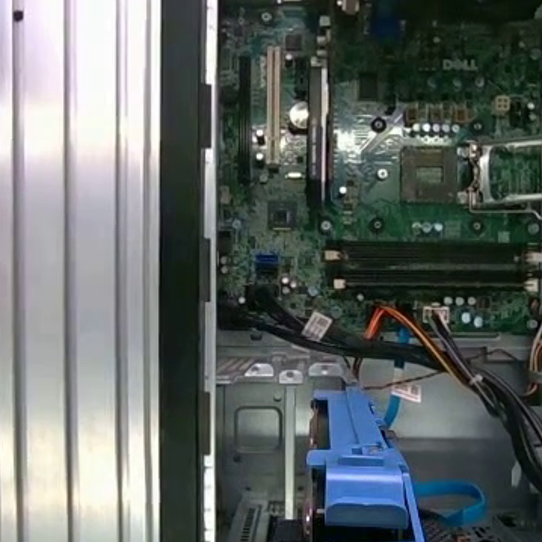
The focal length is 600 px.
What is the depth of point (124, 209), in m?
0.467
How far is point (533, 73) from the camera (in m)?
0.452
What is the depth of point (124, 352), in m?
0.468
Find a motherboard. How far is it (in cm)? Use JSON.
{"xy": [387, 169], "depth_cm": 45.1}
